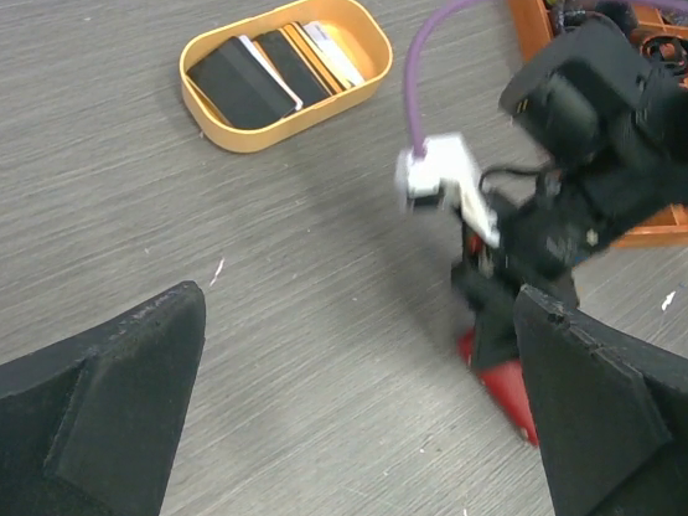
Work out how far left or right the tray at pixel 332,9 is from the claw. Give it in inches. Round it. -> It's 1 in to the left.
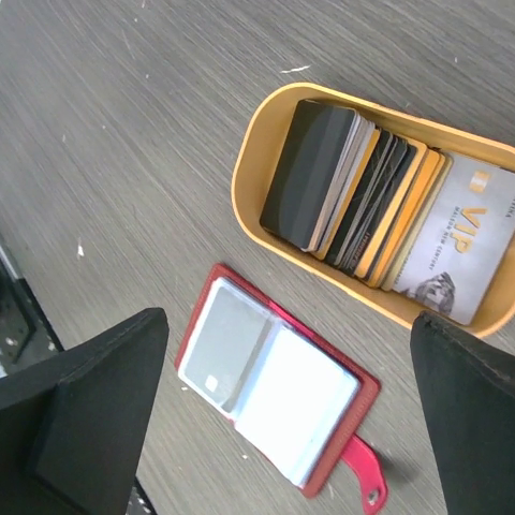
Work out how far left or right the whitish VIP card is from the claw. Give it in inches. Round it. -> It's 4 in to the right.
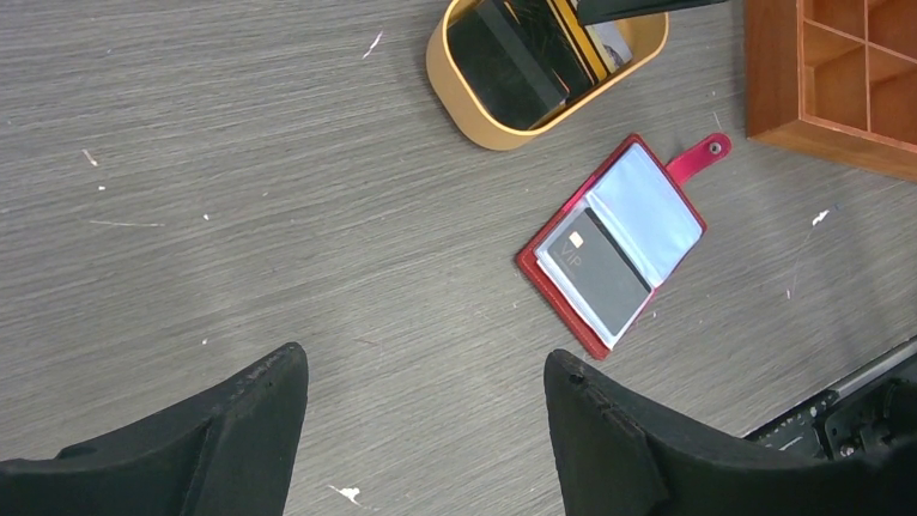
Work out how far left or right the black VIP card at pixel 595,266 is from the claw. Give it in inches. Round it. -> It's 5 in to the right.
